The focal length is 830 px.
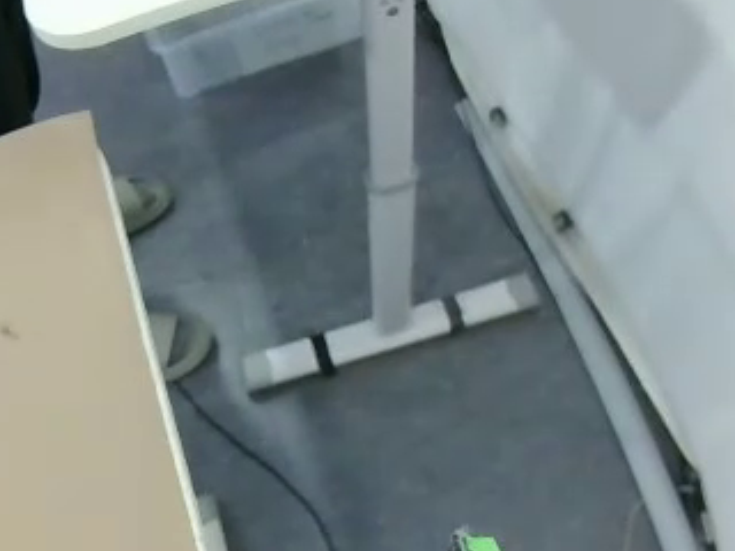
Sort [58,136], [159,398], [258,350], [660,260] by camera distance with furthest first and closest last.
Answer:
[258,350]
[660,260]
[58,136]
[159,398]

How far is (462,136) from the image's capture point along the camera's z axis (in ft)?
5.229

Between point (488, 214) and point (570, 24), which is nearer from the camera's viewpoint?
point (570, 24)

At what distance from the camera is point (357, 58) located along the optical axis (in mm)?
1759

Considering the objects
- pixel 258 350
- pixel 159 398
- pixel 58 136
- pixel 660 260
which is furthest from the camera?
pixel 258 350

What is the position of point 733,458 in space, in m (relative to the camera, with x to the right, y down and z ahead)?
(0.515, 0.235, 1.068)

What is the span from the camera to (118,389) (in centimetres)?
40.5

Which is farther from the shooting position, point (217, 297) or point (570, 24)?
point (217, 297)

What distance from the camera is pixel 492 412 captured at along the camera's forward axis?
1.315 meters

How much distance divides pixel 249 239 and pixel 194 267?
4.41 inches

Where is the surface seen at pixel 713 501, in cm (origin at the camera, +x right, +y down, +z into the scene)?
(52.0, 31.4, 113.6)

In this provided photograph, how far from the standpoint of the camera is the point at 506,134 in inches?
61.18

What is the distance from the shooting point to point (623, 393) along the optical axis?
1.295 m

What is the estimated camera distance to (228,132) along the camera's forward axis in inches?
64.67

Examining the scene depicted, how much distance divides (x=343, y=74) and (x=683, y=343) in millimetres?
923

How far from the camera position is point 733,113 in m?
0.905

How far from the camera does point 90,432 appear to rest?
393 mm

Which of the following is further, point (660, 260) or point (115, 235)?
point (660, 260)

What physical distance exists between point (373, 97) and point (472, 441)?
636 millimetres

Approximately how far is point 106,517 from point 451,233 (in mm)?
1158

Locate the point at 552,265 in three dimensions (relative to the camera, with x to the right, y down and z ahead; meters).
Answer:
(0.319, -0.022, 1.421)

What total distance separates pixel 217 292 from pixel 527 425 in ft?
1.893

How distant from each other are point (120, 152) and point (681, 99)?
108.3 centimetres
